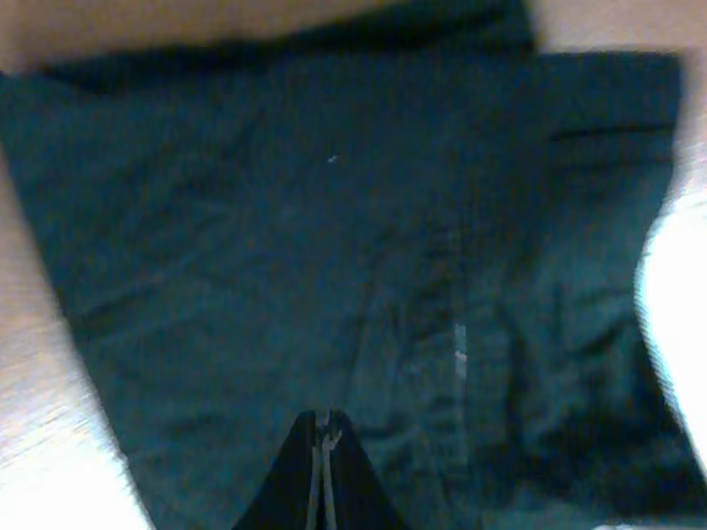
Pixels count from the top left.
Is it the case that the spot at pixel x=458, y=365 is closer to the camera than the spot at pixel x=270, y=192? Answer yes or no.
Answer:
no
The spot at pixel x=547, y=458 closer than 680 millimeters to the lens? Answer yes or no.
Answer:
yes
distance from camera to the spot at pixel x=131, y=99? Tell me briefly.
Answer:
Roughly 205 millimeters from the viewpoint.
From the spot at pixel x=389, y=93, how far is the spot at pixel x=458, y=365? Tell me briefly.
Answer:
Just about 149 millimeters.
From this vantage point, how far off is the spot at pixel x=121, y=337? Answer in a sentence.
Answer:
It's 229 millimeters away.
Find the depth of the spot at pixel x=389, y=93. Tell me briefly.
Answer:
230 millimeters or so.
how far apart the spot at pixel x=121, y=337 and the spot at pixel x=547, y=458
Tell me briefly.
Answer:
Roughly 243 millimeters.
